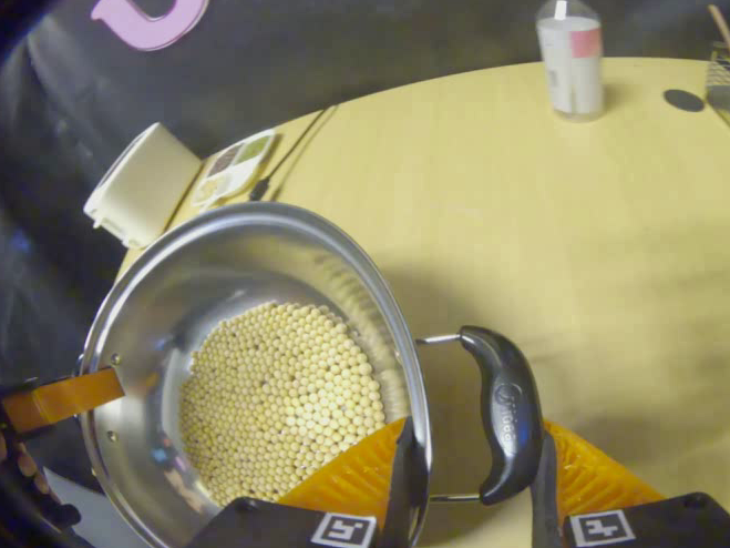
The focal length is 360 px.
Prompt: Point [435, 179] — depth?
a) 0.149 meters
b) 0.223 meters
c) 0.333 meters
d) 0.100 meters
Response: c

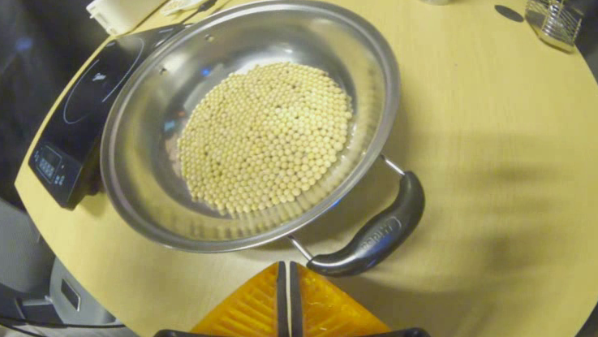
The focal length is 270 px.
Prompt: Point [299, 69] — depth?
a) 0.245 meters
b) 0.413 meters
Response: a

